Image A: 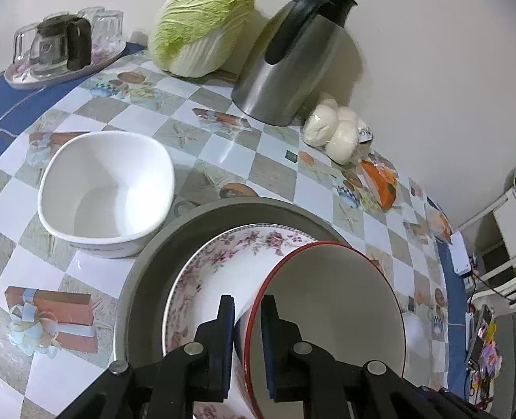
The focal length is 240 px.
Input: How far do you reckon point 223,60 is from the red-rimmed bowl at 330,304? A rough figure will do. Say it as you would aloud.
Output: Forty-three centimetres
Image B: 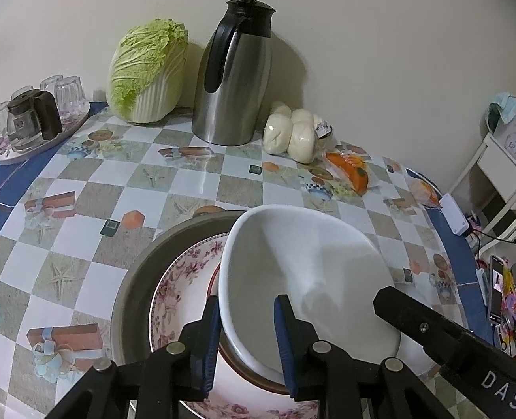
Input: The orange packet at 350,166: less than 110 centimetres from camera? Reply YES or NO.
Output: YES
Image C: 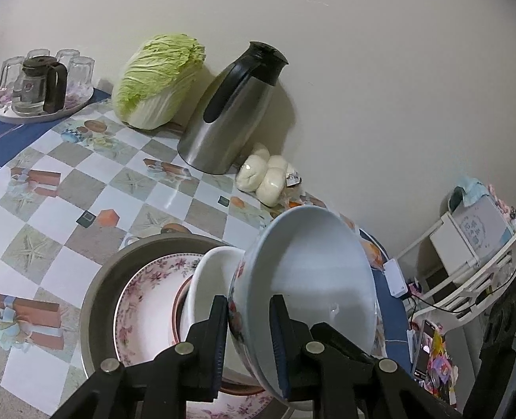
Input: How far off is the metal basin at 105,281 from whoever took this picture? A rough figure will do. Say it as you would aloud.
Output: Seventeen centimetres
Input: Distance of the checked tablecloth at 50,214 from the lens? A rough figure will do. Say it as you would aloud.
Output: Twenty-three centimetres
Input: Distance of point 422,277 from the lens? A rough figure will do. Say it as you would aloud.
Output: Ninety centimetres
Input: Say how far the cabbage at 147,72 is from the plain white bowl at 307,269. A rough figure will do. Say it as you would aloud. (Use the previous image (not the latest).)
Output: Thirty-nine centimetres
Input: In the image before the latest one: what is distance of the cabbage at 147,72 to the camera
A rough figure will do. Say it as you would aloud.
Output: Thirty-three centimetres
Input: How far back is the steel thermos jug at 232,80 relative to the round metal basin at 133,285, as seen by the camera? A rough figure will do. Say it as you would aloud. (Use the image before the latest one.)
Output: Twenty centimetres
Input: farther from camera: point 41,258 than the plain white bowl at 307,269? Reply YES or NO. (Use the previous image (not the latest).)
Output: YES
